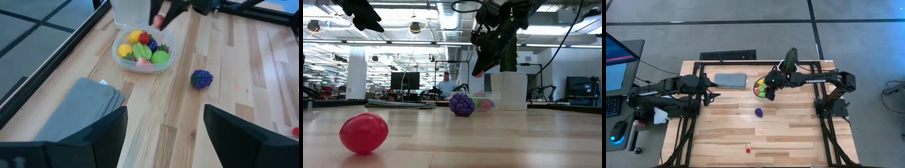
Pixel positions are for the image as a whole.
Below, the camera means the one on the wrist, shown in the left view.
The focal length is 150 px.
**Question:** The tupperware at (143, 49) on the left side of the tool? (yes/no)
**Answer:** yes

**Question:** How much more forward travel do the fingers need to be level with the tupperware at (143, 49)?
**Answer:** approx. 0.334 m

